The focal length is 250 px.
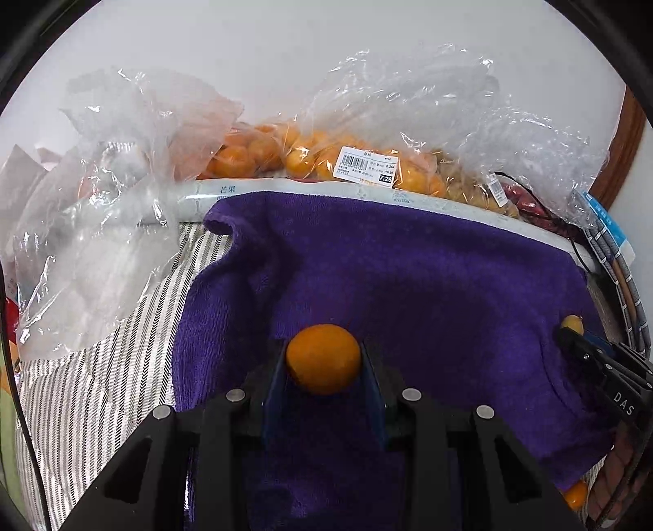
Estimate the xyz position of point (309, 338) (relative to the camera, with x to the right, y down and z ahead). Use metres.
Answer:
(-0.006, 0.024, 0.107)

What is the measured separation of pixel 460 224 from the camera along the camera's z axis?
170 millimetres

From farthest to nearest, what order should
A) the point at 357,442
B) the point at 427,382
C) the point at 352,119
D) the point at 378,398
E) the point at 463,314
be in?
1. the point at 352,119
2. the point at 463,314
3. the point at 427,382
4. the point at 357,442
5. the point at 378,398

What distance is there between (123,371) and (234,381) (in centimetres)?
8.8

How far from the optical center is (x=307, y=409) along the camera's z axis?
0.12m

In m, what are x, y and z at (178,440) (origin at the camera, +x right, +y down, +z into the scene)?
(-0.045, 0.049, 0.058)

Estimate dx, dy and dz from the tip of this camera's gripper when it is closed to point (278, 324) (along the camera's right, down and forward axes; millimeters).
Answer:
(-25, -12, 8)

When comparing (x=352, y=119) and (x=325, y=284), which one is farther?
(x=352, y=119)

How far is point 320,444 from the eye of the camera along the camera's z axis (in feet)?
0.34

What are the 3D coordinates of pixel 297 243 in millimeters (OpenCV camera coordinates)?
(-16, -26, 162)

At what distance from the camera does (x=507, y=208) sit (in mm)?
215

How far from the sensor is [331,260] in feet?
0.55

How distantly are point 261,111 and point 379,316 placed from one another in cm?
26.4

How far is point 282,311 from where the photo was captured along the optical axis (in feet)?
0.47

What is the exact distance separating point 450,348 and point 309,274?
102 mm

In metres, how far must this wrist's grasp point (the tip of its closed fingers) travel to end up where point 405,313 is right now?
0.06

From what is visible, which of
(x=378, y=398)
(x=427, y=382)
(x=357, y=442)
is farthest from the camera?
(x=427, y=382)

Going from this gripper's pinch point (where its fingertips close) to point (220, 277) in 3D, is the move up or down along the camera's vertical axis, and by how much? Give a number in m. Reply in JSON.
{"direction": "up", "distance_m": 0.037}

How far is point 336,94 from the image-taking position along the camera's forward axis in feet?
0.72

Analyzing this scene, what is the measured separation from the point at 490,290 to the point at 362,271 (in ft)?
0.36

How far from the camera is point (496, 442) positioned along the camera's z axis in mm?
49

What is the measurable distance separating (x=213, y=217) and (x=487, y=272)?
207mm

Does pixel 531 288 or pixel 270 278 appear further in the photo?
pixel 531 288

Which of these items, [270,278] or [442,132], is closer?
[270,278]

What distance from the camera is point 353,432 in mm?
109

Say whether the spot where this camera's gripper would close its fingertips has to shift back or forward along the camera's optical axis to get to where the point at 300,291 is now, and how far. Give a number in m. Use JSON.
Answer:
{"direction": "forward", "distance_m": 0.023}

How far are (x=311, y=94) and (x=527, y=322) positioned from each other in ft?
1.03
